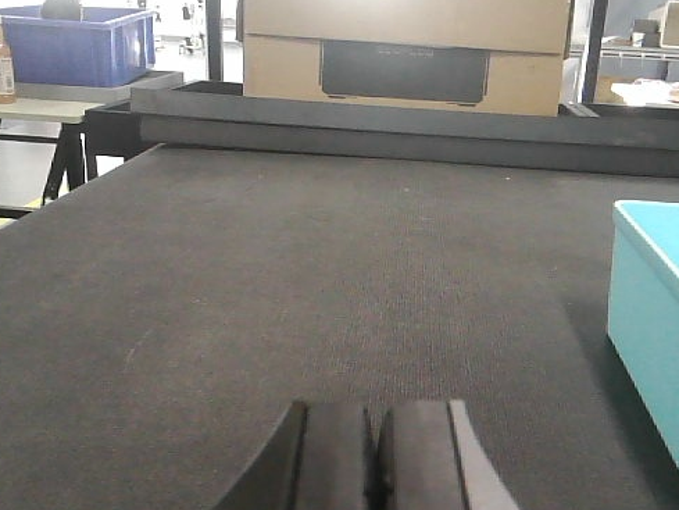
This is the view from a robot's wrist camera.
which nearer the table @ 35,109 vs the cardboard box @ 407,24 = cardboard box
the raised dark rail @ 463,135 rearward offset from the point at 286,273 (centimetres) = 35.7
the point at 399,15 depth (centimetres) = 92.3
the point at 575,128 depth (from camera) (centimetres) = 93.5
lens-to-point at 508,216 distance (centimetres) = 75.4
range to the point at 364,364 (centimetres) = 45.1
